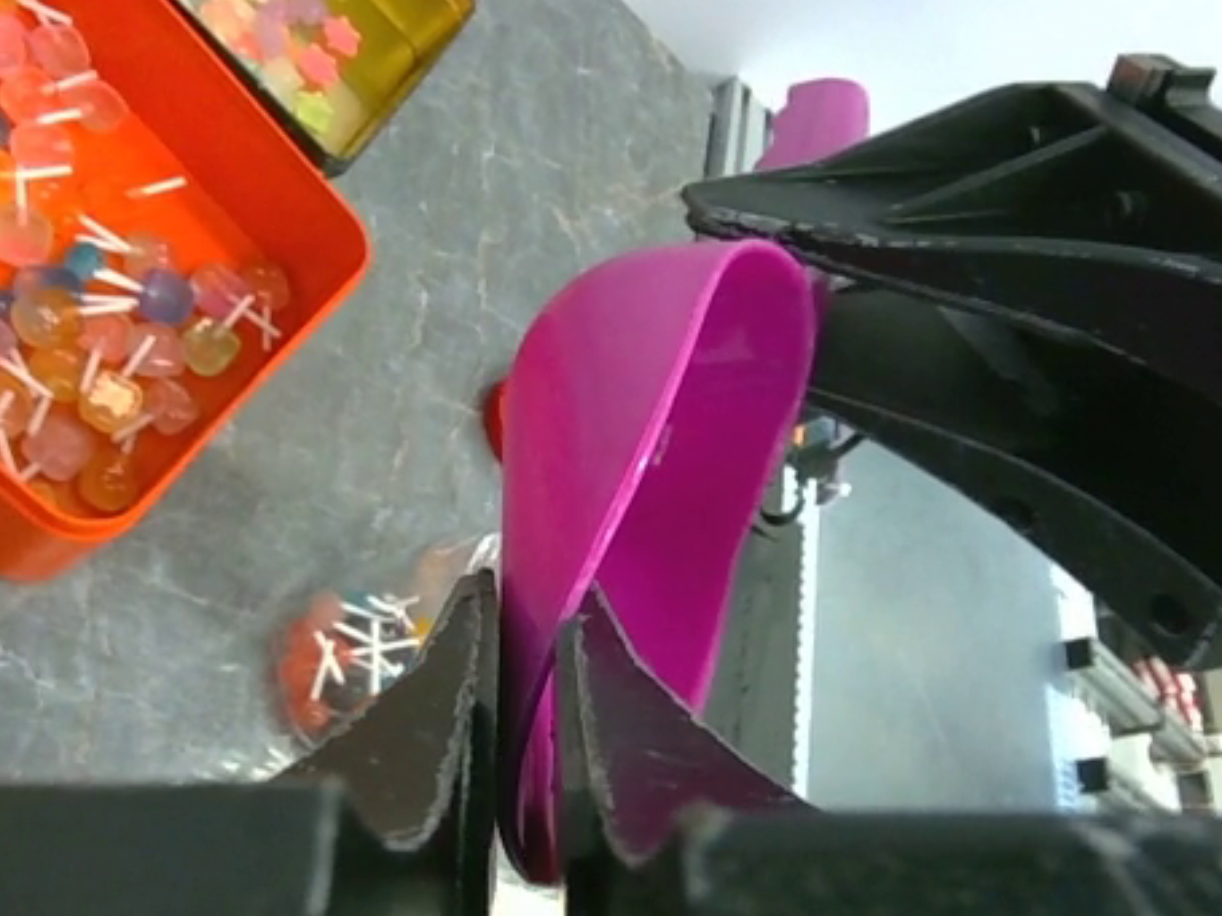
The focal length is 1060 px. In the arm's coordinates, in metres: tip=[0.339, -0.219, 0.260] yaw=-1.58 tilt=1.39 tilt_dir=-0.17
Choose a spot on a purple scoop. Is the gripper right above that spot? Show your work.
Purple scoop: at (662, 369)
Where the gripper would land: (3, 804)
Error right in the image ~ -0.002 m
Error up in the image ~ 0.023 m
Image right, in the arm's axes = (cos(yaw), sin(yaw)) = (cos(-1.58), sin(-1.58)) = (-0.009, -1.000)
Image up, in the arm's axes = (-sin(yaw), cos(yaw)) = (1.000, -0.009)
Move = error right * image right + error up * image up = -0.002 * (-0.009, -1.000) + 0.023 * (1.000, -0.009) = (0.023, 0.002) m
New position = tip + move = (0.339, -0.219) + (0.023, 0.002) = (0.362, -0.217) m
Length of the move = sqrt(0.023**2 + 0.002**2) = 0.023 m
Lined up (within 0.02 m)? 0.023 >= 0.02, so no
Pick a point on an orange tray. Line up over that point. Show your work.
Orange tray: at (261, 200)
Where the gripper would land: (3, 804)
Error right in the image ~ 0.044 m
Error up in the image ~ 0.241 m
Image right, in the arm's axes = (cos(yaw), sin(yaw)) = (cos(-1.58), sin(-1.58)) = (-0.009, -1.000)
Image up, in the arm's axes = (-sin(yaw), cos(yaw)) = (1.000, -0.009)
Move = error right * image right + error up * image up = 0.044 * (-0.009, -1.000) + 0.241 * (1.000, -0.009) = (0.241, -0.046) m
New position = tip + move = (0.339, -0.219) + (0.241, -0.046) = (0.580, -0.265) m
Length of the move = sqrt(0.241**2 + (-0.046)**2) = 0.245 m
Lined up to begin with (within 0.02 m)? 0.245 >= 0.02, so no
